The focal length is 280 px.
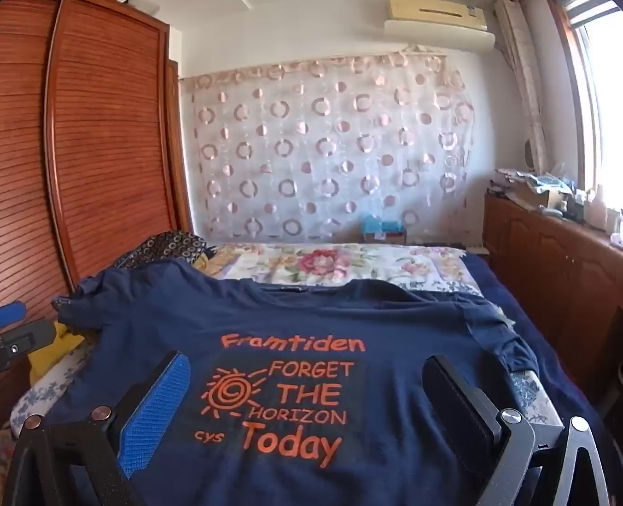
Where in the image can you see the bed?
(539, 390)

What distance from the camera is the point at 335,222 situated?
2200 mm

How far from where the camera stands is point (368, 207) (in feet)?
6.99

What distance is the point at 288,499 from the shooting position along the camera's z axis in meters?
0.15

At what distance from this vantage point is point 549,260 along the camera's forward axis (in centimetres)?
112.9

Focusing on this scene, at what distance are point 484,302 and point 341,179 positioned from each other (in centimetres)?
182.4

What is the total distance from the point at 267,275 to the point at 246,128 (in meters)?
1.40

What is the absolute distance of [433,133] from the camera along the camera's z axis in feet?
6.05

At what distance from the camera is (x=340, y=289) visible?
1.519 feet

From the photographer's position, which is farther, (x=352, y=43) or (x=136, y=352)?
(x=352, y=43)

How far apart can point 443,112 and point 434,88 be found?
7.98 inches

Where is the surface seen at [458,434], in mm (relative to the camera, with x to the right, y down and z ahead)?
(47, 56, 67)

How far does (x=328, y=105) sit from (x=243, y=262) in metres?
1.36

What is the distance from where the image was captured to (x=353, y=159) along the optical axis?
2.03 metres

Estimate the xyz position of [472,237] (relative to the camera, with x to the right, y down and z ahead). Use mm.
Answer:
(1303, -145, 2036)

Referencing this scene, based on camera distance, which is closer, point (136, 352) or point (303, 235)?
point (136, 352)

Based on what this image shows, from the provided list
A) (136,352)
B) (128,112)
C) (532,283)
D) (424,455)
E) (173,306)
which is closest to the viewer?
(424,455)

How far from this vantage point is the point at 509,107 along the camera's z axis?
1655mm
